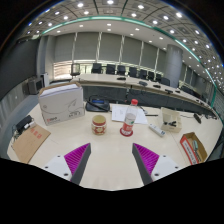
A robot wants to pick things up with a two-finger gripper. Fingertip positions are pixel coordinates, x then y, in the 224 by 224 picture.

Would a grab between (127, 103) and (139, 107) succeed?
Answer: Yes

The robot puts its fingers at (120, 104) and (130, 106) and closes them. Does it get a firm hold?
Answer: No

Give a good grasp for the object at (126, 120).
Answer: [[126, 103], [139, 107]]

